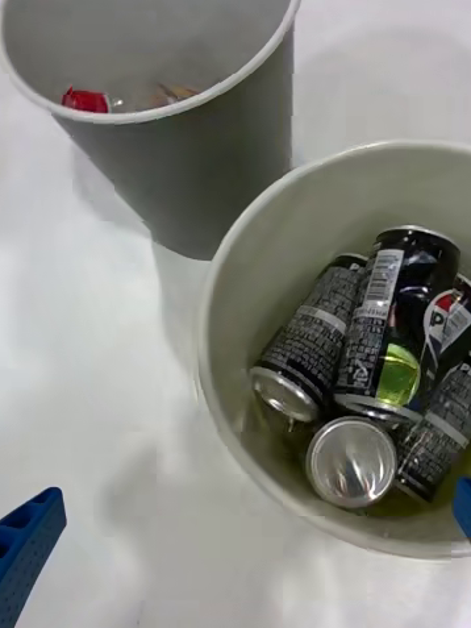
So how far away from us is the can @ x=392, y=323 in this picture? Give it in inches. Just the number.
10.9
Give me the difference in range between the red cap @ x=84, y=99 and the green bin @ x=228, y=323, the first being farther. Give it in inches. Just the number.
5.0
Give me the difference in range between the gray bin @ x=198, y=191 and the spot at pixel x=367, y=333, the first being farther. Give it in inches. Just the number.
5.1
